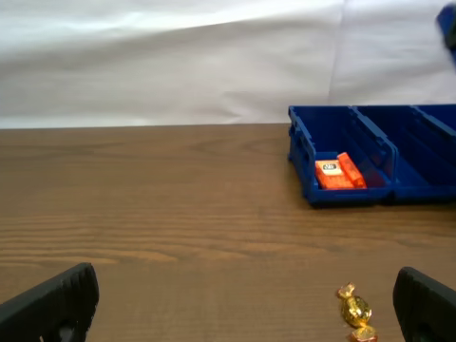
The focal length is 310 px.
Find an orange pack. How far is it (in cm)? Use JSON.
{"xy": [333, 180], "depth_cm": 38.9}
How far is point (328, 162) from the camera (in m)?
0.414
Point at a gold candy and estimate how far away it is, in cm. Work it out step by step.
Pixel: (356, 313)
Edge pixels: (343, 318), (371, 309)
Span in the image = √((371 − 343)² + (318 − 309)²) = 29 px
Actual span ≈ 2.4 cm
Depth = focal length × actual span ÷ span in the image = 310 × 2.4 ÷ 29 = 25.7 cm
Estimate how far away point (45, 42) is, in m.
0.545
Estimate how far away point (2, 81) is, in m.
0.577
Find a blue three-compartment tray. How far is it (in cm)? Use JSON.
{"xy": [441, 152], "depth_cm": 40.8}
